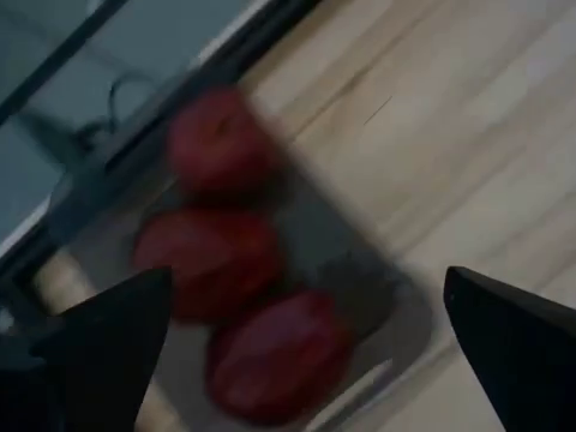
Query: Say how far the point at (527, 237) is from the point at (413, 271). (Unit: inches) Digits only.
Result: 2.9
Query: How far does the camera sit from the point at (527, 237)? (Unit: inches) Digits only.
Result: 9.8
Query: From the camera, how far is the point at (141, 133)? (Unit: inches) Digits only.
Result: 11.3
